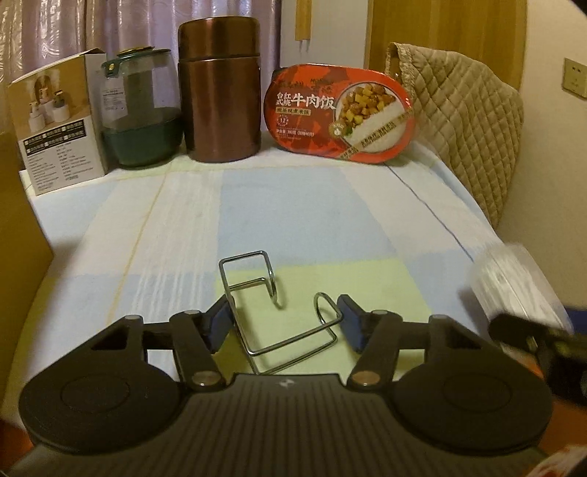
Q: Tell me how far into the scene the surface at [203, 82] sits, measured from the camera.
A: 29.4 cm
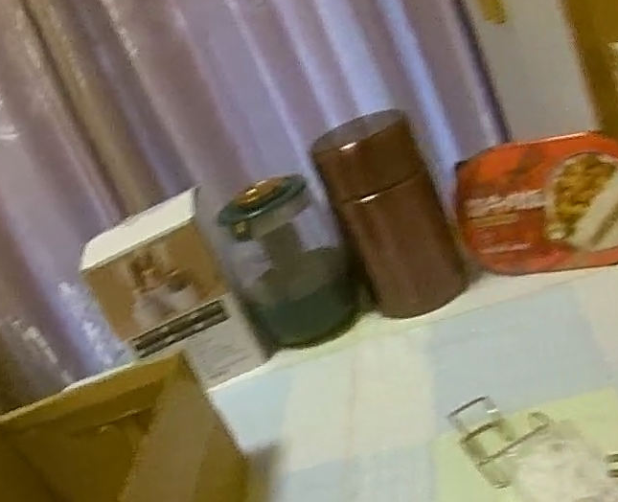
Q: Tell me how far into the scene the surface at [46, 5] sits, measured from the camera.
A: 148.7 cm
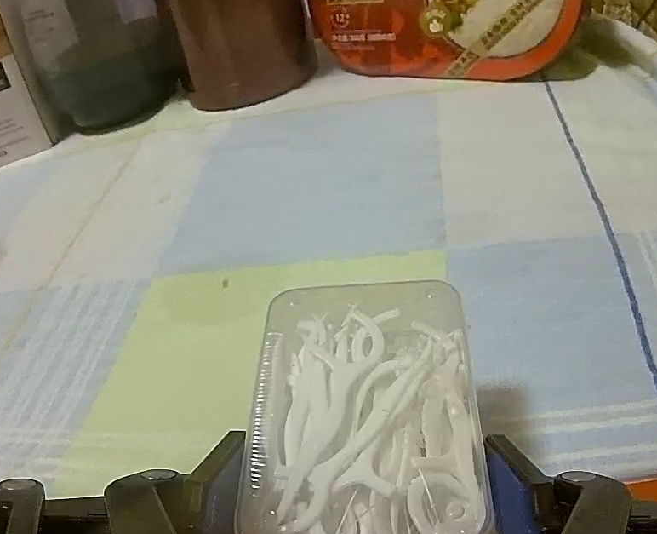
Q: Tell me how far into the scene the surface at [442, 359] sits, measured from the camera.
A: 14.5 cm
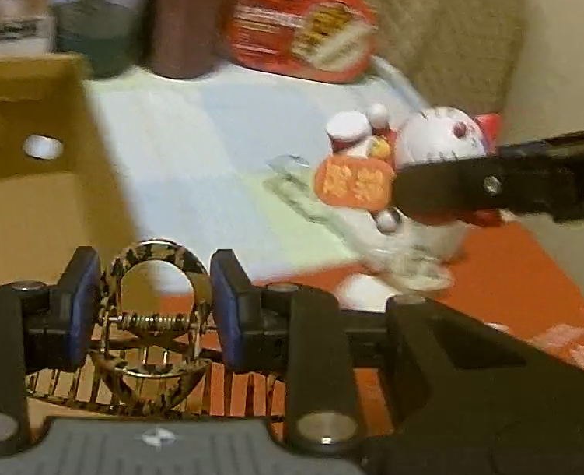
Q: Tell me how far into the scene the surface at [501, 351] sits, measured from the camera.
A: 8.7 cm
